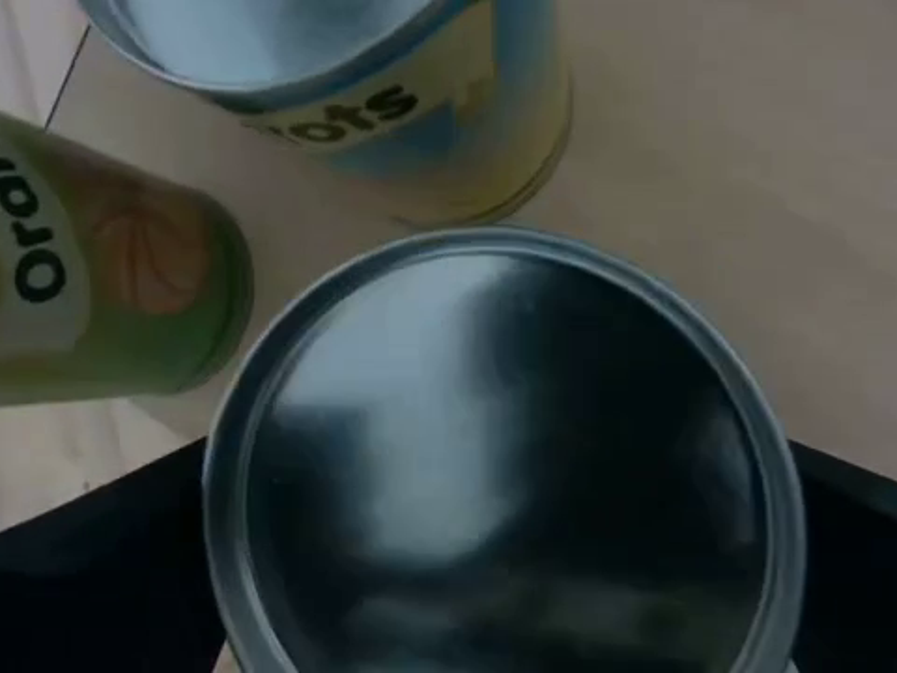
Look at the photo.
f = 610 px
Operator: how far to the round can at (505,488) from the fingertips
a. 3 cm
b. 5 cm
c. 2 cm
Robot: a
